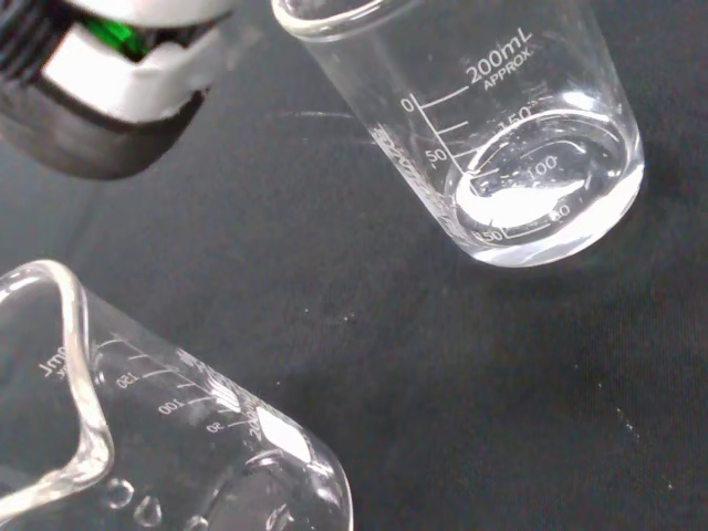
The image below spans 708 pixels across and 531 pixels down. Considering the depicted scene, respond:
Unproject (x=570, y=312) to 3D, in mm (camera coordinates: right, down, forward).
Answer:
(59, 13, 189)

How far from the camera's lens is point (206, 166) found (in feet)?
1.179

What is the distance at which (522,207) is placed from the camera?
7.40 inches

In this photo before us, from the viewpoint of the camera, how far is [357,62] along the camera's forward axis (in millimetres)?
158

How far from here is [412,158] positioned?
18.5 centimetres

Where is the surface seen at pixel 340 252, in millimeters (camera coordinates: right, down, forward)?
(-6, -5, 258)

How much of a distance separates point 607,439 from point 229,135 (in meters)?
0.262

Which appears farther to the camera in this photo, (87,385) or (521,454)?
(521,454)

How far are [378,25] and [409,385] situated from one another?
4.21 inches

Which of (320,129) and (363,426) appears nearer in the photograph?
(363,426)

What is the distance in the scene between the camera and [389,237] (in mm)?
247

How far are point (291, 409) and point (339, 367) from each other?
2.1 centimetres

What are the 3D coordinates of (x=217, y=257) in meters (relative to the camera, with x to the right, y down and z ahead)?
(-0.063, -0.004, 0.304)

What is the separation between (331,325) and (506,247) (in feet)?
0.233

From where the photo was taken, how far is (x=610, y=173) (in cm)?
19.1

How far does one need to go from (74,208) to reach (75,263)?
5.9 cm

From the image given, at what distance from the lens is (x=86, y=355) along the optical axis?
0.126 m

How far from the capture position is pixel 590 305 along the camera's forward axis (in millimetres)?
186

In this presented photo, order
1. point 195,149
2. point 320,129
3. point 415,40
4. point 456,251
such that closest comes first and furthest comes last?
1. point 415,40
2. point 456,251
3. point 320,129
4. point 195,149

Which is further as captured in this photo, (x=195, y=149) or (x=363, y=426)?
(x=195, y=149)

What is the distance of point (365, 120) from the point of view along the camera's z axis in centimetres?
18.2

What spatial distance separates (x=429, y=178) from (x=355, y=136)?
0.378 ft

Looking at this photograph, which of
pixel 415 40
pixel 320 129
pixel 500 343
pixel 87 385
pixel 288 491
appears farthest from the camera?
pixel 320 129
